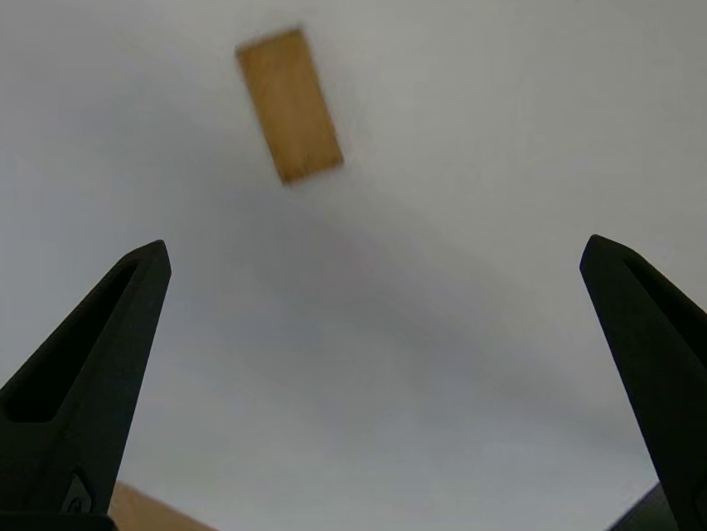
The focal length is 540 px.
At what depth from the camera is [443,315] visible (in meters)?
0.320

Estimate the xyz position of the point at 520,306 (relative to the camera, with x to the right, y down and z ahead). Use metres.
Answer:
(0.099, 0.025, 0.325)

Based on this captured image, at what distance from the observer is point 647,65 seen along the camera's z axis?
29.9cm

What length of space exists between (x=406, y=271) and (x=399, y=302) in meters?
0.019

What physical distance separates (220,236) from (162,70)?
9.0cm

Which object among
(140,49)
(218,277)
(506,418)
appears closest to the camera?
(140,49)

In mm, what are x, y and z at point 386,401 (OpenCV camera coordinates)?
(20, 84, 329)

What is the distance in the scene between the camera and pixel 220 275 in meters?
0.297

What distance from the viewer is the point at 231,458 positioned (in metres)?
0.324

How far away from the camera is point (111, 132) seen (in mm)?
272

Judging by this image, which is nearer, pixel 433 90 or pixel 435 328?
pixel 433 90

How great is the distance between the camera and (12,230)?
27.6cm

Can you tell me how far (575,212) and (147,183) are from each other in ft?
0.782

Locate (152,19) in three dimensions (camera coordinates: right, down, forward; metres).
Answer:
(-0.100, -0.122, 0.262)

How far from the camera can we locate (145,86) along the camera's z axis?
10.58 inches

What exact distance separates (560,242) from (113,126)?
0.836 feet

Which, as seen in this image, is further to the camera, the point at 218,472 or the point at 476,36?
the point at 218,472

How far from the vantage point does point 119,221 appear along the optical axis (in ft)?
0.927

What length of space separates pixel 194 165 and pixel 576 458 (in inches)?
11.88

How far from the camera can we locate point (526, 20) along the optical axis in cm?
28.3

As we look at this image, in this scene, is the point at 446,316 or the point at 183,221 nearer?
the point at 183,221

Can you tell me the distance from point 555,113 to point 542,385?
16.3 centimetres

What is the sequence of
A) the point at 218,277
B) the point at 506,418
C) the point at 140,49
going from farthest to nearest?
the point at 506,418
the point at 218,277
the point at 140,49
